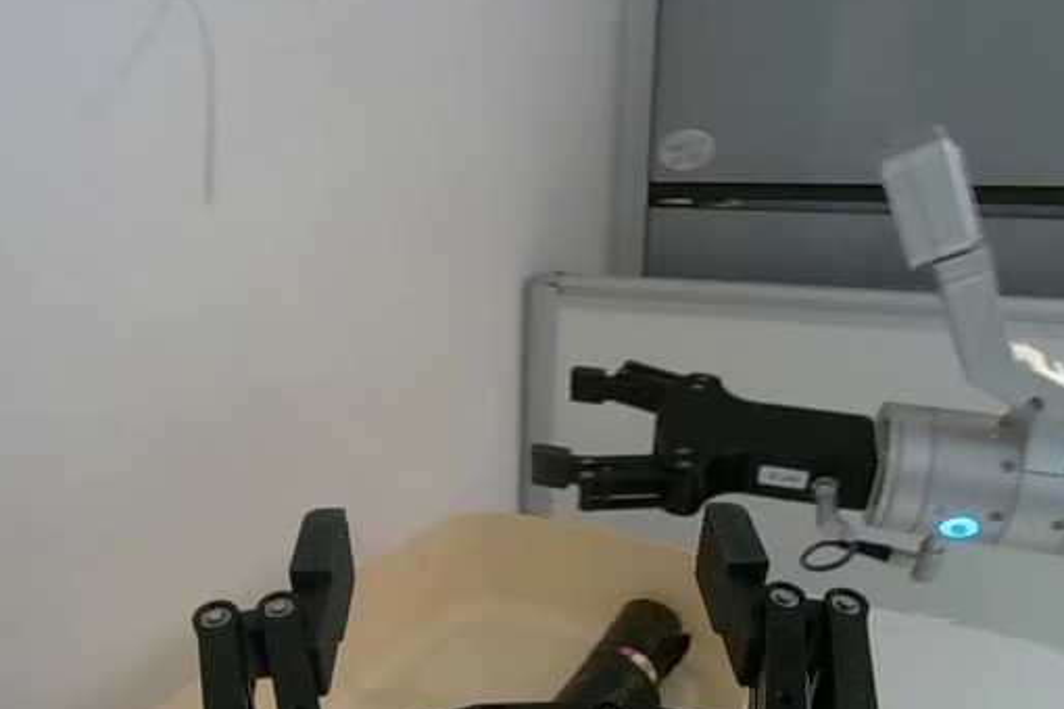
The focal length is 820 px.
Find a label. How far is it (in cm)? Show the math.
Pixel: (685, 151)
Edges: (658, 150), (714, 150)
Span in the image = 714 - 658 = 56 px
True span ≈ 7.1 cm
Distance = focal length · true span / span in the image = 820 · 7.1 / 56 = 104.0 cm
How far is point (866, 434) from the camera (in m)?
0.39
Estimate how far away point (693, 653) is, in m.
0.55
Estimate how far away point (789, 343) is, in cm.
75.6
